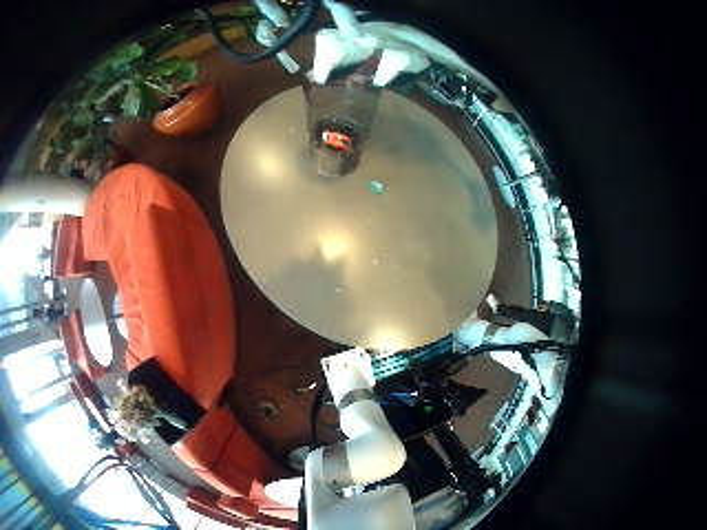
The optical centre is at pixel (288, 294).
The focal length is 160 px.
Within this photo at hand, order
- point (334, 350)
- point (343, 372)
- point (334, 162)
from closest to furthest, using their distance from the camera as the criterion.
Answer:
point (334, 162), point (343, 372), point (334, 350)

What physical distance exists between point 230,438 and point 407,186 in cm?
188.7

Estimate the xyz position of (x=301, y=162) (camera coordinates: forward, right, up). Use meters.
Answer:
(0.331, 0.037, 0.319)

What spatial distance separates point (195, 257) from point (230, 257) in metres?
0.383

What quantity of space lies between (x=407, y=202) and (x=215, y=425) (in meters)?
1.686

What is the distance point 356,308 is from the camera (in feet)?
1.159

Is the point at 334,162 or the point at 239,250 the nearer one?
the point at 334,162

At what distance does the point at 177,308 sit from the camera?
0.614 metres

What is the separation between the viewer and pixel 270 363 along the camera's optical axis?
118.6 centimetres

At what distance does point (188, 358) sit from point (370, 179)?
0.900 m

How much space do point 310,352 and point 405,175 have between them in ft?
3.631

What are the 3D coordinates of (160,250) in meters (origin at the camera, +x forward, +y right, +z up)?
(0.563, -0.518, 0.180)

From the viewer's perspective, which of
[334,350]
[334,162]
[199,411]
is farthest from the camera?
[334,350]

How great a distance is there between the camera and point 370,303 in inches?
13.69

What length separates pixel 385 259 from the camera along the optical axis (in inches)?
13.07

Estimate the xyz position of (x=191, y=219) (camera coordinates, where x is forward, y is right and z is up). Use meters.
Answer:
(0.800, -0.535, 0.420)

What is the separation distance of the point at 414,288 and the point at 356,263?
0.156 metres

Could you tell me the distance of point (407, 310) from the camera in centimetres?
33.5

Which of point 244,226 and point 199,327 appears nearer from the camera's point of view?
point 244,226

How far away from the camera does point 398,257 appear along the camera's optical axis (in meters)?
0.327

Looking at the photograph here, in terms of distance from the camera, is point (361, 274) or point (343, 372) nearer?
point (361, 274)

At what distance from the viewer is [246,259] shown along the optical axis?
0.378m

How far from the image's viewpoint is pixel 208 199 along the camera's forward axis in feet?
3.669
